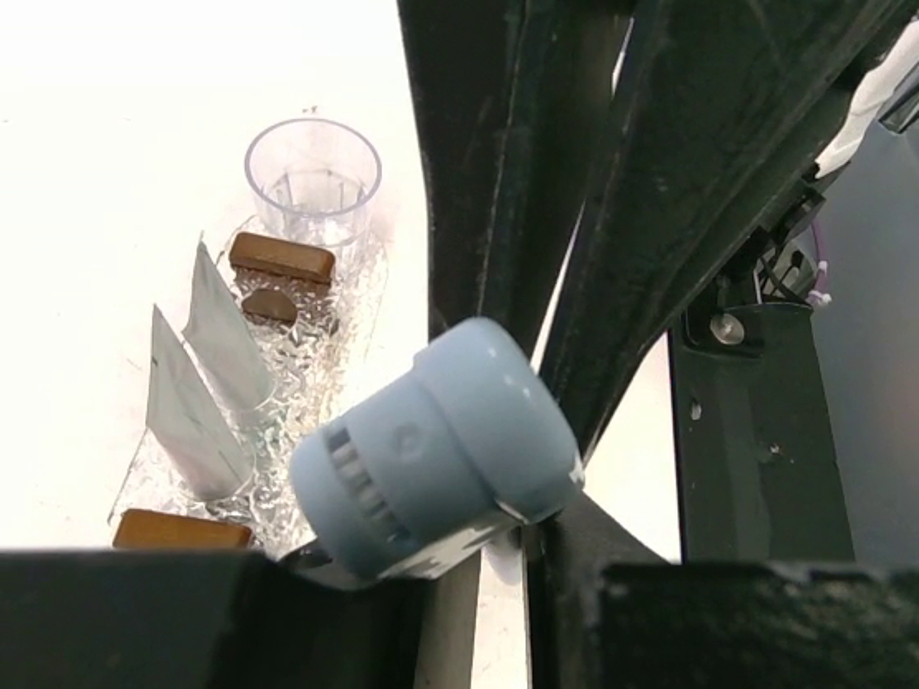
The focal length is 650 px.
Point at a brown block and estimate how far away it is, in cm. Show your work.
Location: (142, 529)
Edge pixels: (118, 528), (248, 528)
Span in the image = 248 − 118 = 130 px
Physical span ≈ 5.8 cm
Depth = focal length × physical span ÷ span in the image = 650 × 5.8 ÷ 130 = 29.0 cm
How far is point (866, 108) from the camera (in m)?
0.395
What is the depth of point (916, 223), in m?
0.672
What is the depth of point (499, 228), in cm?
7.5
